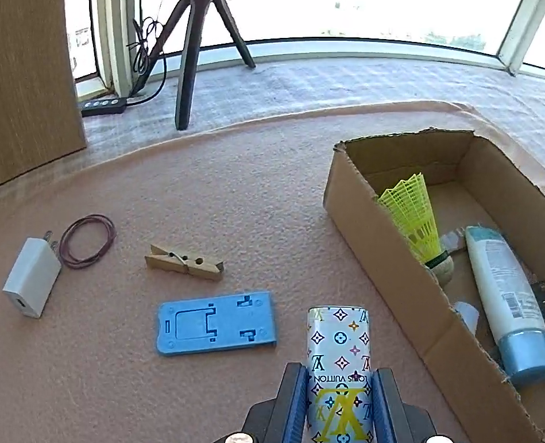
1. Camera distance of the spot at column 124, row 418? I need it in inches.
7 inches
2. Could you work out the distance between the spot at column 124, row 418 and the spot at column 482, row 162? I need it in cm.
37 centimeters
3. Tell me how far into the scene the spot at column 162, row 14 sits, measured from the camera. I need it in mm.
394 millimeters
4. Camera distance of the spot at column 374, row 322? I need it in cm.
23 centimeters
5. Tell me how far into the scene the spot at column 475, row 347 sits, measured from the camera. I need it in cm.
15 centimeters
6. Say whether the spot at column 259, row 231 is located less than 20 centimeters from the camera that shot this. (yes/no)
No
